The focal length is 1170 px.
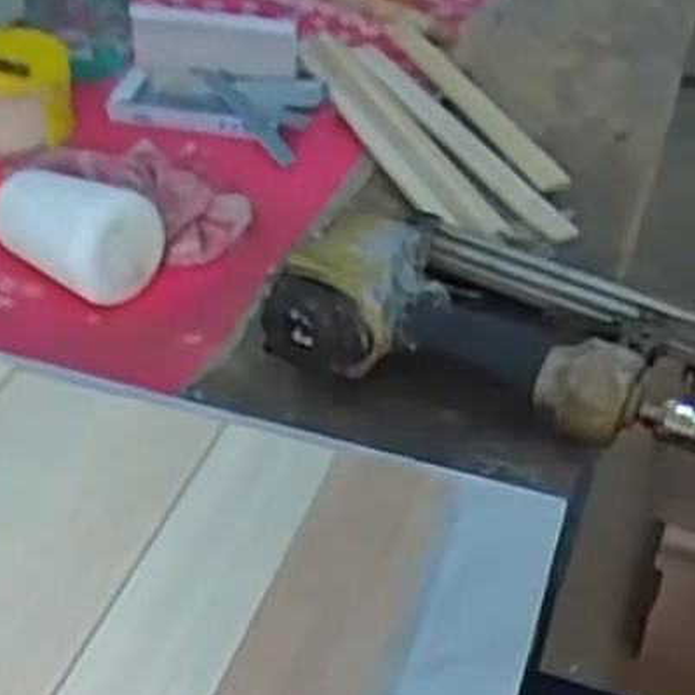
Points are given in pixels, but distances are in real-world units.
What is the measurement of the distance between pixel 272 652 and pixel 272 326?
0.654 feet

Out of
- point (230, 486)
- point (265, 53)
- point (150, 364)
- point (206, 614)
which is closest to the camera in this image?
point (206, 614)

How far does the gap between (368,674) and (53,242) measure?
32.1 cm

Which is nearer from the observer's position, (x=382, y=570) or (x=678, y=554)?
(x=382, y=570)

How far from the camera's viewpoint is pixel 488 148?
835 millimetres

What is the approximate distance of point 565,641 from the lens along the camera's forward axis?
1.030 meters

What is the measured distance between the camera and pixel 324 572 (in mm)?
511

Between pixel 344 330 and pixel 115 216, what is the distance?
0.155m

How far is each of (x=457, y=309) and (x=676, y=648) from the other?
32.4 centimetres

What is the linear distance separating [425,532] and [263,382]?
0.485 feet

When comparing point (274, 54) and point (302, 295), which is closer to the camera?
point (302, 295)

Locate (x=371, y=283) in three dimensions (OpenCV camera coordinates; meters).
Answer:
(0.013, -0.034, 0.617)

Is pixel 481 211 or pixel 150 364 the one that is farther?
pixel 481 211

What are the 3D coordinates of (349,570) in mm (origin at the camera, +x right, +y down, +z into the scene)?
(1, 98, 514)

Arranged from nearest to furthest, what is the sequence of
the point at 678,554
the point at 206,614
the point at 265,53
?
the point at 206,614, the point at 678,554, the point at 265,53

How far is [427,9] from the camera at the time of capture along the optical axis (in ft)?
3.406

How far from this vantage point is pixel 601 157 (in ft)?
2.879

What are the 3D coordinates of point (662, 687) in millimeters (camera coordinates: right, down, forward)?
(224, 242, 813)

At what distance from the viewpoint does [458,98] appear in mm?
895

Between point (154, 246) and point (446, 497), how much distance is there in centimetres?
24.8

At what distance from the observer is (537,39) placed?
3.347 ft

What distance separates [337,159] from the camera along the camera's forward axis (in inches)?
32.87

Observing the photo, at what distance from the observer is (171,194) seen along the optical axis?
0.751 meters
